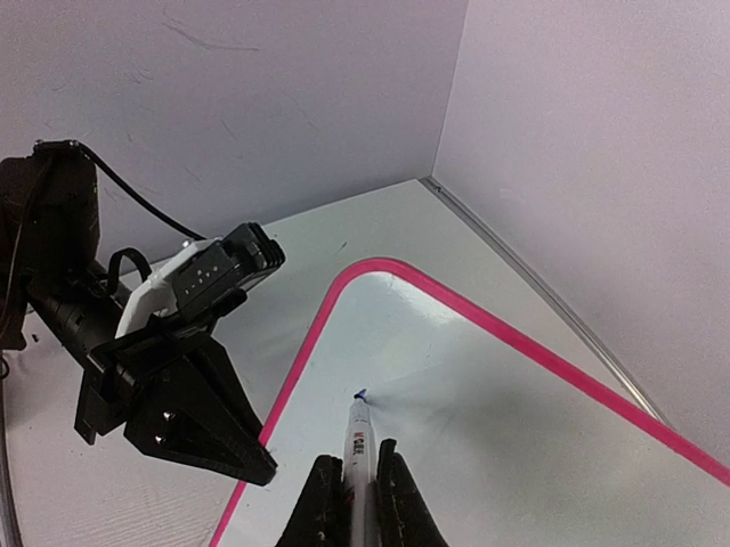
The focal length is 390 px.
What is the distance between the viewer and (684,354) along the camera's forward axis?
0.364 m

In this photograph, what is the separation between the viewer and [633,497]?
0.117 meters

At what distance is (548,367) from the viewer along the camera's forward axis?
0.435 feet

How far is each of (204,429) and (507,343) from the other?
0.163 meters

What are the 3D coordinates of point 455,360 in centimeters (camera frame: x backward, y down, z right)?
(-14.8, 3.4, 3.9)

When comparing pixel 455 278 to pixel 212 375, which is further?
pixel 455 278

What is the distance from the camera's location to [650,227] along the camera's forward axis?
1.220 feet

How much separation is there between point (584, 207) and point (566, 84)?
0.161 m

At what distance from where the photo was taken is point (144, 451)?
18.4 centimetres

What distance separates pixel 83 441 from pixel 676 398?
71.3cm

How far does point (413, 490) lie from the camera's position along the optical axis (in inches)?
2.89

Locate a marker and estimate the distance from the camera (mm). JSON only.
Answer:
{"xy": [361, 439], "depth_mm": 106}

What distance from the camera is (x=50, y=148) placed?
0.535ft

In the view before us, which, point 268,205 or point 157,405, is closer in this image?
point 157,405

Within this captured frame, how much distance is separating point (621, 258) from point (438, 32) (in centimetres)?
40.4

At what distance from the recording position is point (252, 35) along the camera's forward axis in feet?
1.253

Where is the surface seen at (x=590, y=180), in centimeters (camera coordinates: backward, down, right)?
(-42.8, -11.8, 29.5)

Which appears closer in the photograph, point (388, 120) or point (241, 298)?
point (241, 298)
